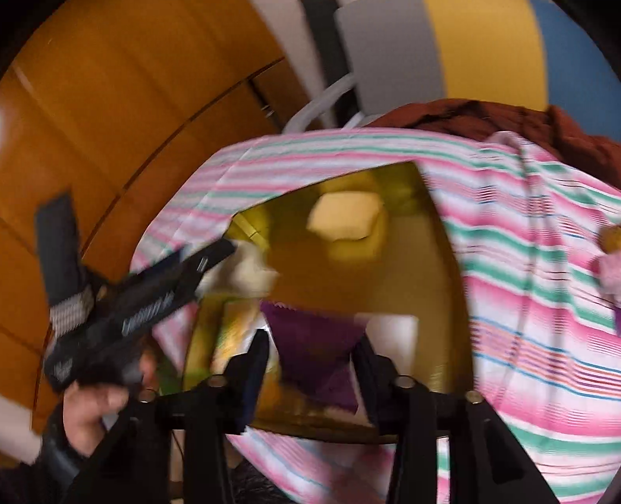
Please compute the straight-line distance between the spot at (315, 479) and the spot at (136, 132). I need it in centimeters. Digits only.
106.2
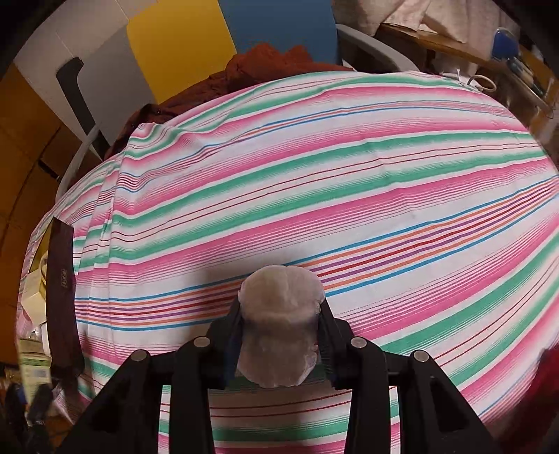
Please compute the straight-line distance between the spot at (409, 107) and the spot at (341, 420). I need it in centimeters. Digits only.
34.1
